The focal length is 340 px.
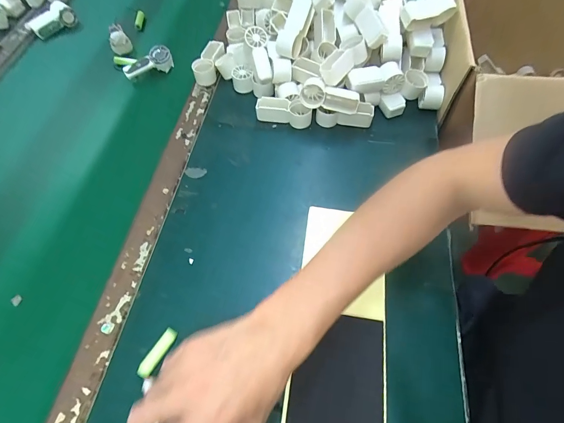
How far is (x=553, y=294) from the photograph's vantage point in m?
0.294

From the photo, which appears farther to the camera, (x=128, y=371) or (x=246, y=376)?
(x=128, y=371)

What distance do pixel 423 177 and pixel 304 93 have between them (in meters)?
0.280

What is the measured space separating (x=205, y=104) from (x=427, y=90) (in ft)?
1.246

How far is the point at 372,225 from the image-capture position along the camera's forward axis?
315mm

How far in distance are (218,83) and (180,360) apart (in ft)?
1.622

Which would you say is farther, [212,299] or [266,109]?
[266,109]

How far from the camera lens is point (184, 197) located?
19.67 inches

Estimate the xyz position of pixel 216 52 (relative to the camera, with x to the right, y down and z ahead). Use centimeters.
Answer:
(-12.9, -31.5, 66.7)

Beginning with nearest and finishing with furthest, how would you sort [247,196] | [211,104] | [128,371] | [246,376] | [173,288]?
[246,376] → [128,371] → [173,288] → [247,196] → [211,104]

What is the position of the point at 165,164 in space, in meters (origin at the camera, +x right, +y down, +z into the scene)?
(-0.182, -0.074, 0.528)

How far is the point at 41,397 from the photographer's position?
20.42 inches

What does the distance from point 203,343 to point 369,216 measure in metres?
0.194

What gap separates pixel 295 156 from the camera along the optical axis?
0.535 meters

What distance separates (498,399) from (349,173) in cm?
33.9

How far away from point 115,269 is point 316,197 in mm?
294

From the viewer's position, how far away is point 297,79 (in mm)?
575

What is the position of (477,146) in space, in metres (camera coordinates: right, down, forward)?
(0.201, -0.067, 0.345)

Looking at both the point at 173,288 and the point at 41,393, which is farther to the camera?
the point at 41,393

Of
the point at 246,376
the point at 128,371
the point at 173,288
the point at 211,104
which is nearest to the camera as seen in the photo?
the point at 246,376

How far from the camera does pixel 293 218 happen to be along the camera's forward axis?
18.73 inches

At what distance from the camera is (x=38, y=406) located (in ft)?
1.680

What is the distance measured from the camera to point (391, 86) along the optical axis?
54.1 cm
